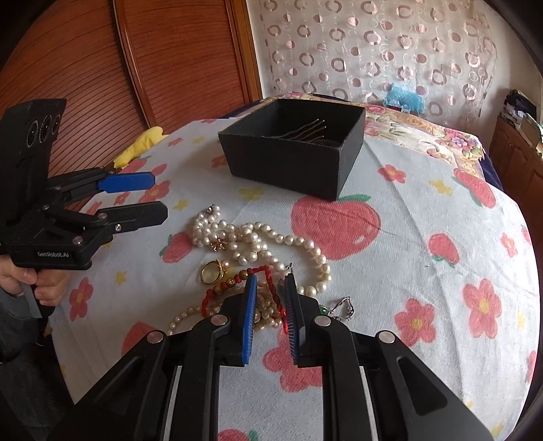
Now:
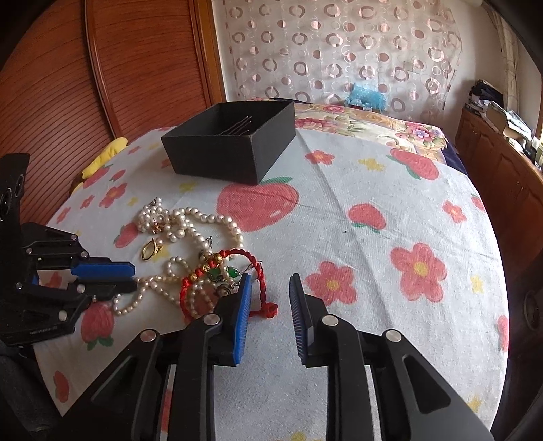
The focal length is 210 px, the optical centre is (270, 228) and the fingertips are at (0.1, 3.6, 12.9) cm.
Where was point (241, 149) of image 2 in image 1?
[324, 161]
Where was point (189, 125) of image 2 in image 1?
[247, 122]
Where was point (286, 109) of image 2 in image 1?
[361, 117]
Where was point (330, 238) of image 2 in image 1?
[414, 272]
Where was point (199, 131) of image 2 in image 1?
[258, 130]
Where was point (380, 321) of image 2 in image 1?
[451, 358]
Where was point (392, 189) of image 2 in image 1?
[462, 218]
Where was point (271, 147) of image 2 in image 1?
[350, 159]
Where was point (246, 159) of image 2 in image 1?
[329, 173]
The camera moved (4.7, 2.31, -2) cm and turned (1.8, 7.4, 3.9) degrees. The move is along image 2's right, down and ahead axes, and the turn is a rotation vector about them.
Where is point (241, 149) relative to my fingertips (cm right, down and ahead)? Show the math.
In image 1: (324, 161)
Lens distortion: too large to triangulate
Depth ≈ 18.5 cm
Right of the camera ≈ -2.7 cm
Down from the camera ≈ -7.4 cm
Offset = (right, down, depth) − fingertips = (-2.7, -7.4, 18.5) − (0.1, 3.6, 12.9) = (-2.8, -11.0, 5.6) cm
Between the fingers? no
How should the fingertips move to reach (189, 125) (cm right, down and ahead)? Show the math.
In image 1: (247, 122)
Lens distortion: too large to triangulate
Depth ≈ 24.7 cm
Right of the camera ≈ -11.2 cm
Down from the camera ≈ -14.2 cm
Offset = (right, down, depth) − fingertips = (-11.2, -14.2, 24.7) − (0.1, 3.6, 12.9) = (-11.3, -17.8, 11.8) cm
Between the fingers? no
